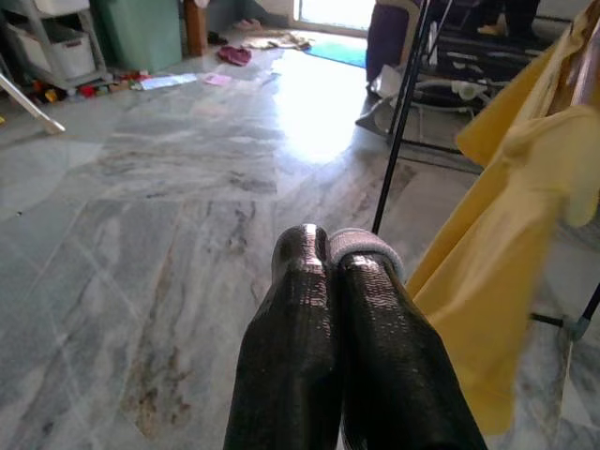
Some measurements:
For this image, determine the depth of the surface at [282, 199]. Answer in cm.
128.6 cm
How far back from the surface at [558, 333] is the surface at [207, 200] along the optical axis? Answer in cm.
24.2 cm
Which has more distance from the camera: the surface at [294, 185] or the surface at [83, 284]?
The surface at [294, 185]
